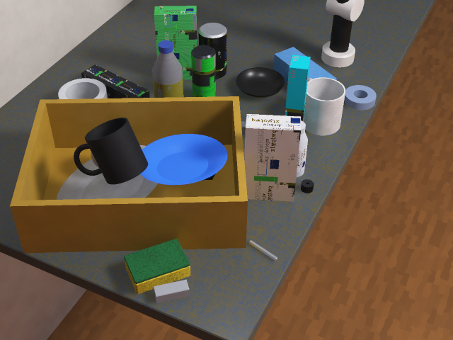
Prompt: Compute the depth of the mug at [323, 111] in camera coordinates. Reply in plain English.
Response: Roughly 4.7 feet from the viewpoint.

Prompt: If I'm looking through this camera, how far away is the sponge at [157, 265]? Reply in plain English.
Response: The camera is 3.8 feet from the sponge at [157, 265].

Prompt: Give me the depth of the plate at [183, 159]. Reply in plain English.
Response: 4.2 feet from the camera.

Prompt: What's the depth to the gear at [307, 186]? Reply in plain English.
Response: 4.3 feet from the camera.

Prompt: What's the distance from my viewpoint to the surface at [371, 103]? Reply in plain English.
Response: Around 5.0 feet.

